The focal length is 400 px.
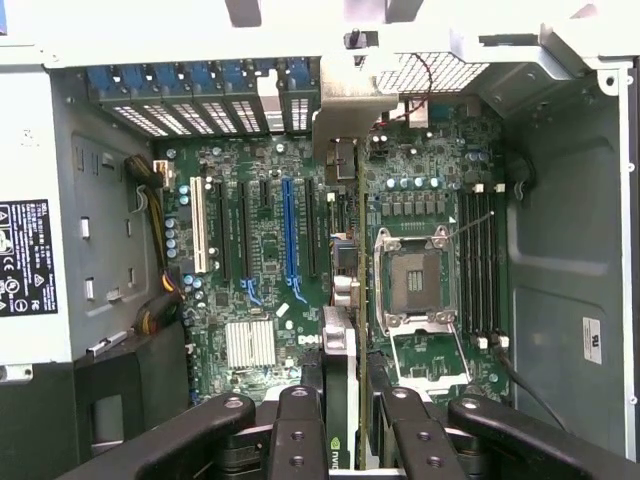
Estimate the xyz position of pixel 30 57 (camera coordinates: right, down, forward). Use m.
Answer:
(-0.156, -0.102, 0.211)

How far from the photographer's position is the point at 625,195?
0.746ft

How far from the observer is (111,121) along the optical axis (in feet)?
0.93

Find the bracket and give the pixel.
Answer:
[348,109]

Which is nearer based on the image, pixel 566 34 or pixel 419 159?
pixel 566 34

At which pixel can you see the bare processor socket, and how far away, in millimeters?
(415, 280), 372 millimeters

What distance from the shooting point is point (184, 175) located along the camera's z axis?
1.186 ft

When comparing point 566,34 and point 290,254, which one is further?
point 290,254

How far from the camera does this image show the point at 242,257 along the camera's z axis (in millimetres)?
359

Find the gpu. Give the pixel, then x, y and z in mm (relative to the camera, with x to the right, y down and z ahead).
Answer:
(342, 370), at (8, 42, 132)

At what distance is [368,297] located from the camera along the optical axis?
0.37 m

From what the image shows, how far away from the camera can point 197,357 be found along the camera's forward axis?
1.208 ft

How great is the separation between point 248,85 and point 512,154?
0.812 ft

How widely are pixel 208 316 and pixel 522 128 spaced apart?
326 mm

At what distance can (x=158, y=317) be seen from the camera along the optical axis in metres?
0.30

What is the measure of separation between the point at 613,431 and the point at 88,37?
39.1 cm

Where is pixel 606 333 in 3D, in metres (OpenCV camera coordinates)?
(0.189, 0.058, 0.256)

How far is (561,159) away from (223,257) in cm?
28.6

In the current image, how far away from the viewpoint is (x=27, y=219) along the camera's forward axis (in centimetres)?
21.7

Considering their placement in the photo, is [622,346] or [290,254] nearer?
[622,346]
